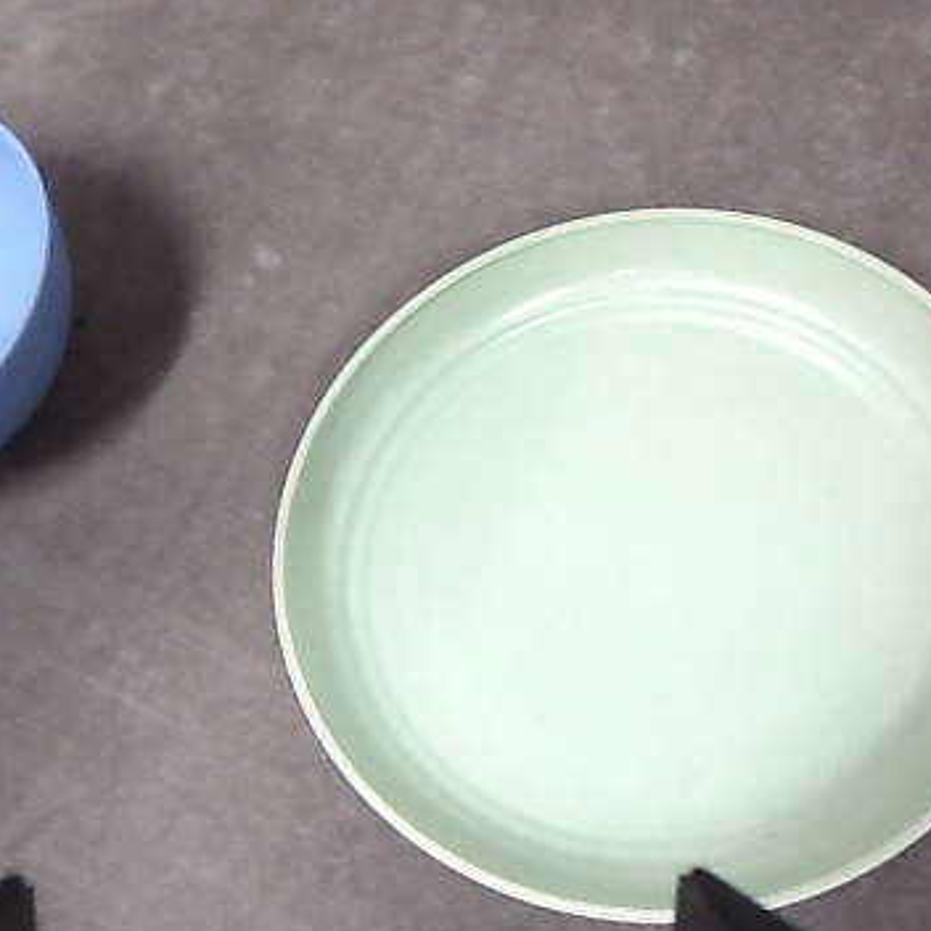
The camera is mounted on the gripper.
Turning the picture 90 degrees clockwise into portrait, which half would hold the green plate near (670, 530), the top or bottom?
bottom

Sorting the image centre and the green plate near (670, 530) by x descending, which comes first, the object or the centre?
the object

